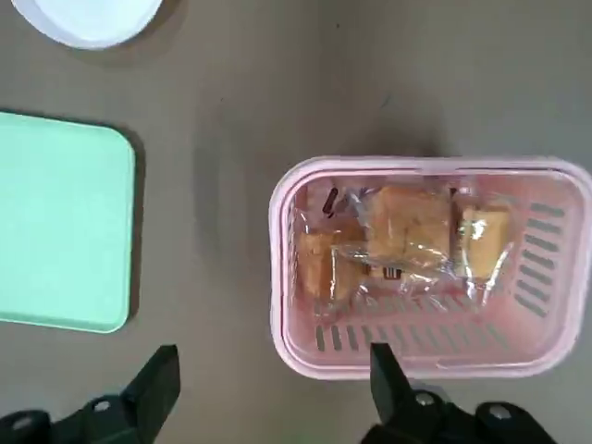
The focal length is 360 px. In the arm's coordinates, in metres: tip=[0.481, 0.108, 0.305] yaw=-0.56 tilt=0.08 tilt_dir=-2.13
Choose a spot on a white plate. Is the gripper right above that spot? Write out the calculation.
White plate: pixel (79, 23)
Going straight down, the gripper lands at: (287, 253)
Error right in the image: about -0.234 m
Error up in the image: about 0.228 m
Image right, in the arm's axes = (cos(yaw), sin(yaw)) = (cos(-0.56), sin(-0.56)) = (0.847, -0.531)
Image up, in the arm's axes = (-sin(yaw), cos(yaw)) = (0.531, 0.847)
Move = error right * image right + error up * image up = -0.234 * (0.847, -0.531) + 0.228 * (0.531, 0.847) = (-0.077, 0.317) m
New position = tip + move = (0.481, 0.108) + (-0.077, 0.317) = (0.404, 0.425) m
Distance to move = sqrt((-0.077)^2 + 0.317^2) = 0.326 m
Lined up (within 0.02 m)? 0.326 >= 0.02, so no
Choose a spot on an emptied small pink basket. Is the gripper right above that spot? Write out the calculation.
Emptied small pink basket: pixel (524, 332)
Going straight down, the gripper lands at: (287, 253)
Error right in the image: about 0.246 m
Error up in the image: about -0.107 m
Image right, in the arm's axes = (cos(yaw), sin(yaw)) = (cos(-0.56), sin(-0.56)) = (0.847, -0.531)
Image up, in the arm's axes = (-sin(yaw), cos(yaw)) = (0.531, 0.847)
Move = error right * image right + error up * image up = 0.246 * (0.847, -0.531) + (-0.107) * (0.531, 0.847) = (0.152, -0.221) m
New position = tip + move = (0.481, 0.108) + (0.152, -0.221) = (0.633, -0.113) m
Distance to move = sqrt(0.152^2 + (-0.221)^2) = 0.268 m
Lined up (within 0.02 m)? 0.268 >= 0.02, so no
